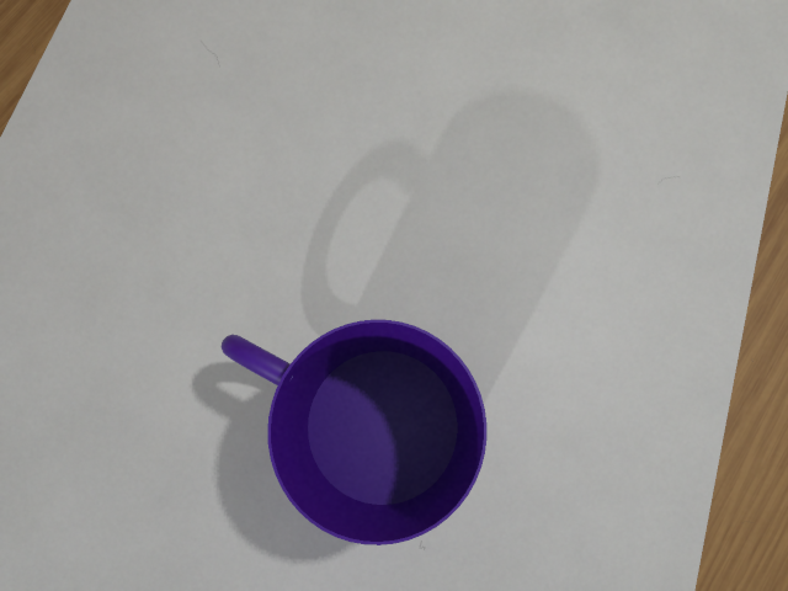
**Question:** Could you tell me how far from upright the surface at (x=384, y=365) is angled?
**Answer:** 90 deg

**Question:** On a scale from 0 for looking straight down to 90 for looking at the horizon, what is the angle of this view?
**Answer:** 13 deg

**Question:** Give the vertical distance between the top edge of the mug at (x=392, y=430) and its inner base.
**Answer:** 2.9 inches

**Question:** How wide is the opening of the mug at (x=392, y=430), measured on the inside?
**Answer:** 3.1 inches

